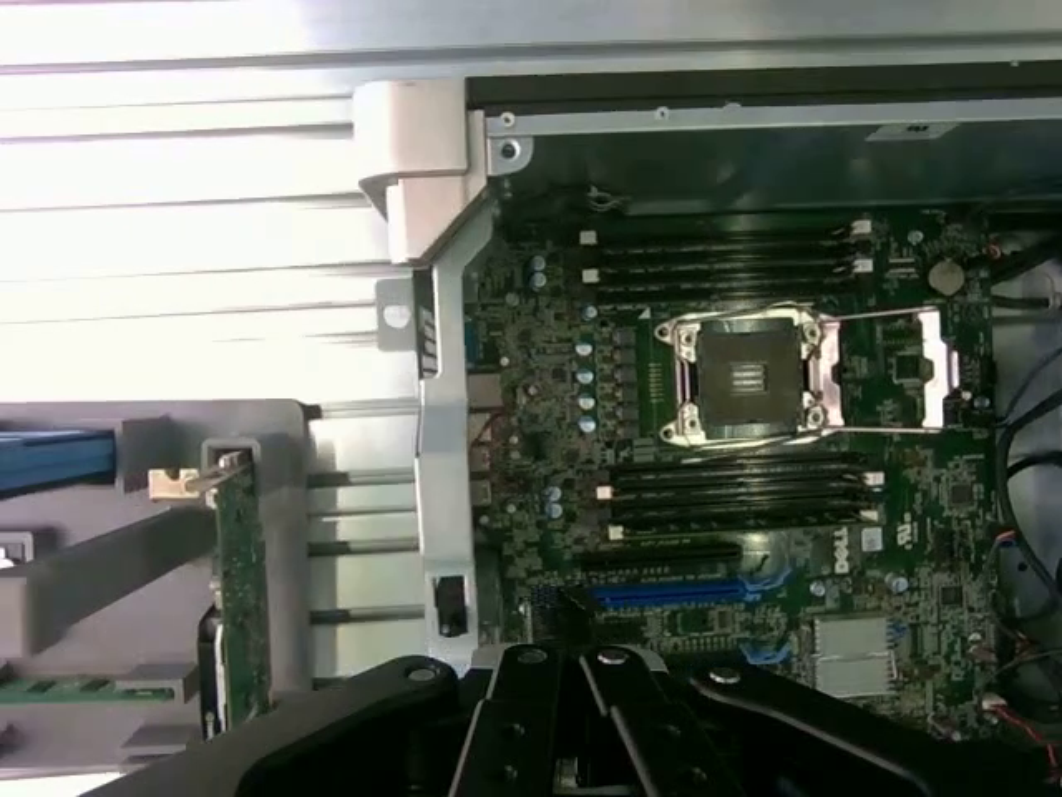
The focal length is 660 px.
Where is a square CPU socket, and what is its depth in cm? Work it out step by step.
Position in the image: (750, 366)
Opposite edges: (750, 319), (750, 435)
Apparent size = 435 - 319 = 116 px
Actual size ~ 6.4 cm
Distance = focal length * actual size / apparent size = 660 * 6.4 / 116 = 36.4 cm
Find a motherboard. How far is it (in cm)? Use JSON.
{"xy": [732, 414], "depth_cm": 36.1}
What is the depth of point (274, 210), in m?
0.371
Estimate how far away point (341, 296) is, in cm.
37.3
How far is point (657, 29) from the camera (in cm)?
36.9
